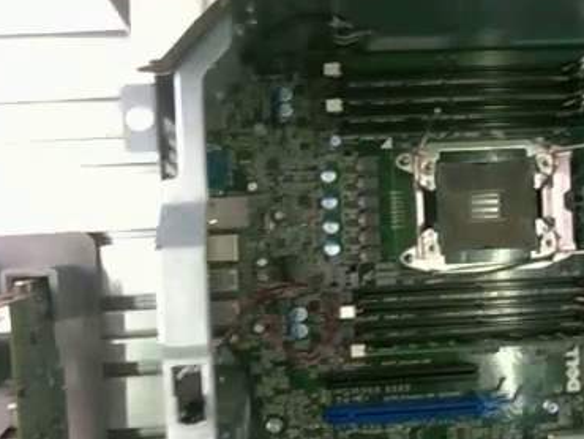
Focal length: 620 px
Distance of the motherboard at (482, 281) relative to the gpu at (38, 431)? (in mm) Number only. 253
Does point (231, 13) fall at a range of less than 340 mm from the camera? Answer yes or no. yes
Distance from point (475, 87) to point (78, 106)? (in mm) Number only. 234
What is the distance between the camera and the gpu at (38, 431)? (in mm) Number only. 302
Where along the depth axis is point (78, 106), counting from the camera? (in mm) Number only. 380
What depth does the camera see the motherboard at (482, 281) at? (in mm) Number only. 358
